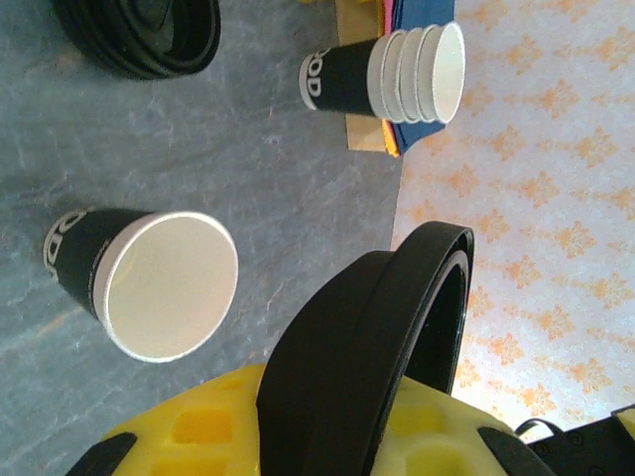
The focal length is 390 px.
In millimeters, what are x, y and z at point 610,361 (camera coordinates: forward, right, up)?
(604, 466, -192)

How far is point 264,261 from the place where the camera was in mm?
447

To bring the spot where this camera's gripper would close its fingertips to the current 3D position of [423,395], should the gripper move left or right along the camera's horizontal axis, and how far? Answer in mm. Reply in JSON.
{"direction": "right", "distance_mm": 19}

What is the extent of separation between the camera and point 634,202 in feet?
1.864

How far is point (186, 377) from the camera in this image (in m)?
0.385

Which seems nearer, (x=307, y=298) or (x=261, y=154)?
(x=261, y=154)

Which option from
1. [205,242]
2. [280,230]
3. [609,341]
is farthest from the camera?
[609,341]

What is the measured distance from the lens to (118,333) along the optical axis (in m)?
0.202

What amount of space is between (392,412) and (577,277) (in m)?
0.685

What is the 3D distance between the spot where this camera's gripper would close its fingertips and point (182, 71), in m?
0.217

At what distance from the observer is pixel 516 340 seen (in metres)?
0.681

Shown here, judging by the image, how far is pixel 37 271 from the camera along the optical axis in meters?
0.260

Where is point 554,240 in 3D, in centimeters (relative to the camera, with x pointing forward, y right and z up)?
(63.2, 39.4, -0.2)

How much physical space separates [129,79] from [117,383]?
24.3 centimetres

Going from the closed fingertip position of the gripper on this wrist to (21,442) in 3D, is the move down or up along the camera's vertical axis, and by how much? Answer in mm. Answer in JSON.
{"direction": "down", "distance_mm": 109}

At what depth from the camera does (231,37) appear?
0.350 metres

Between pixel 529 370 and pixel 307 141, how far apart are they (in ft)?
1.824

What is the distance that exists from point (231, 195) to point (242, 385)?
0.325 metres

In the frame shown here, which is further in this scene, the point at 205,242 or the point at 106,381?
the point at 106,381

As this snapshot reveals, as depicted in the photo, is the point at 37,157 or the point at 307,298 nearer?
the point at 37,157

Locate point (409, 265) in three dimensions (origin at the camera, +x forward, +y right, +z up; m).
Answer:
(0.076, 0.019, -0.005)

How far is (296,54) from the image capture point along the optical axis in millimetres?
422

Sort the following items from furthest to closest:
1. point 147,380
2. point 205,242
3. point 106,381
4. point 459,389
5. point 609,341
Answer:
point 459,389 → point 609,341 → point 147,380 → point 106,381 → point 205,242

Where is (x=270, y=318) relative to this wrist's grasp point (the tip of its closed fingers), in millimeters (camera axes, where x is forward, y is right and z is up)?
(383, -53, -63)

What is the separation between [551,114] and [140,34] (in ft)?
2.066

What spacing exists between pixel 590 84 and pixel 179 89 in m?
0.603

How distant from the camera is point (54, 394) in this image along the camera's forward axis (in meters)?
0.283
